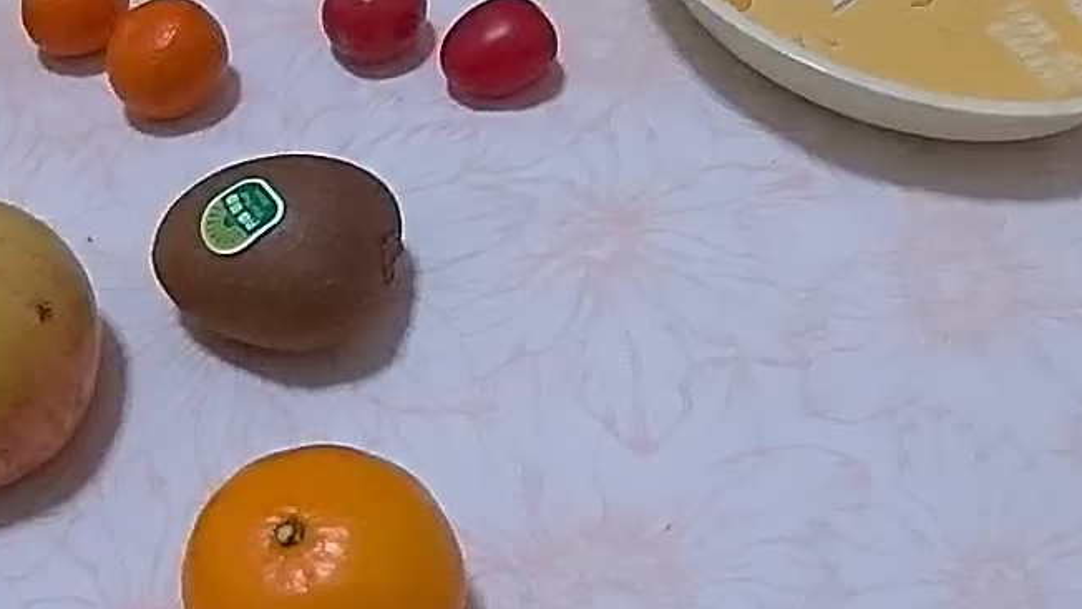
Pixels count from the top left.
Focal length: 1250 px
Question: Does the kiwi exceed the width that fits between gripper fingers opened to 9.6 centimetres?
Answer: no

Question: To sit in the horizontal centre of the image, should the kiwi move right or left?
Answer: right

